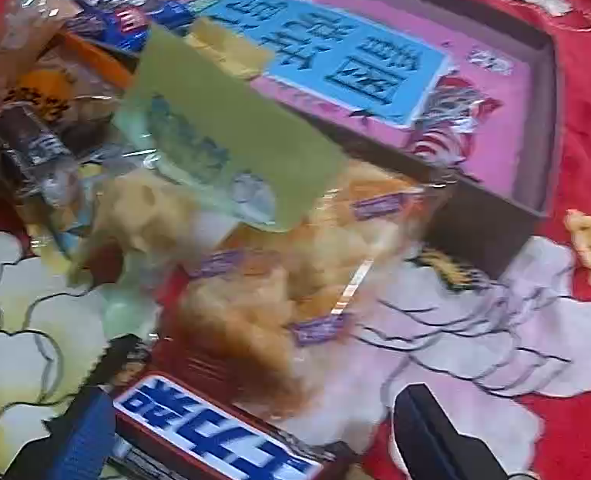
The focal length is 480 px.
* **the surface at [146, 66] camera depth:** 14.8 centimetres.
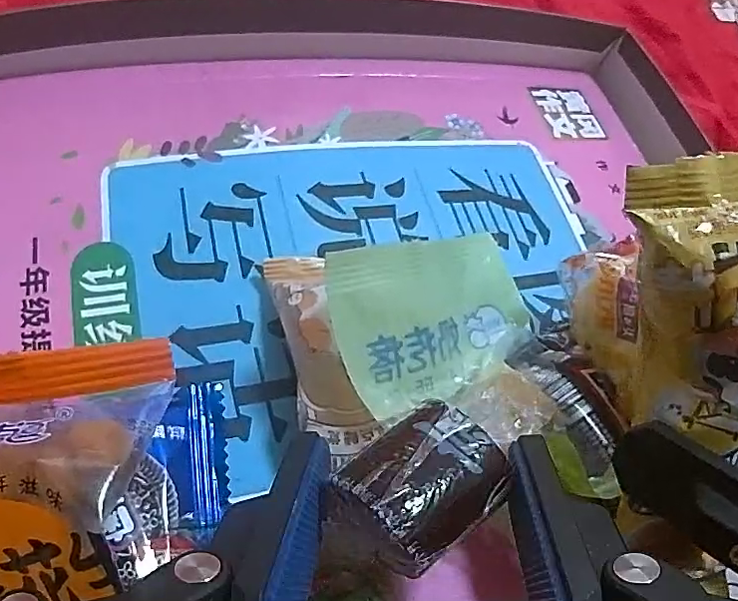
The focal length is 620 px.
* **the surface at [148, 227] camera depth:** 18.2 centimetres.
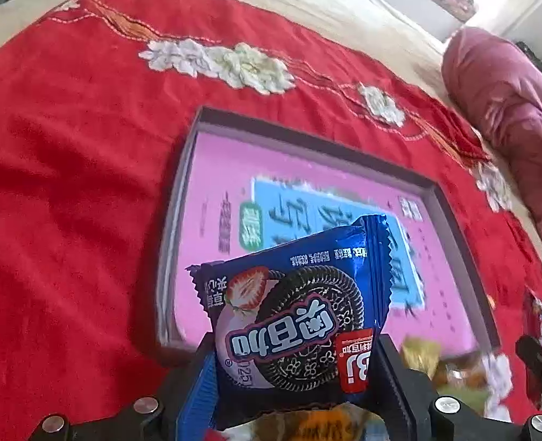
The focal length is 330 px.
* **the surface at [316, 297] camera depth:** 9.5 centimetres.
